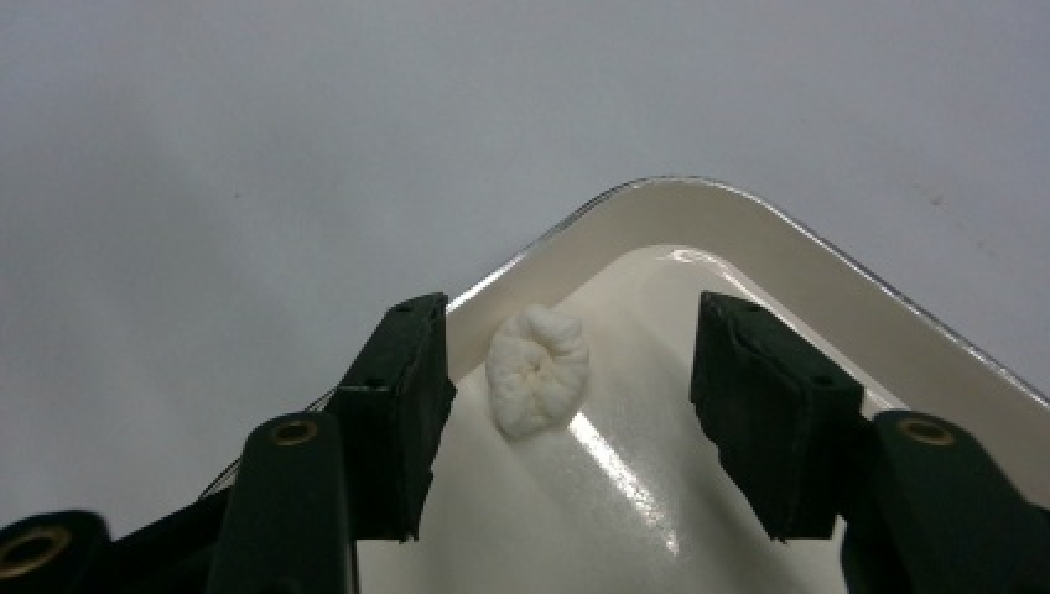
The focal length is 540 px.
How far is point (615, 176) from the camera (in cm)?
15.3
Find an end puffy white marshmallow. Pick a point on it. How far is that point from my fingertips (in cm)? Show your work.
Where the fingertips would meet: at (566, 328), depth ≈ 11.2 cm
End puffy white marshmallow: at (538, 365), depth ≈ 11.3 cm
Forward = object depth − fingertip depth = 11.3 − 11.2 = 0.1 cm
Right of the fingertips ≈ -0.6 cm
Down from the fingertips ≈ 0.8 cm
Total distance = √(forward² + right² + down²) = √(0.1² + (-0.6)² + 0.8²) = 1.0 cm
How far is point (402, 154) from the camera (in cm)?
16.5
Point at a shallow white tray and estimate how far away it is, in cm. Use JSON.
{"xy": [595, 506], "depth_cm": 10.9}
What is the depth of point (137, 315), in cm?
14.5
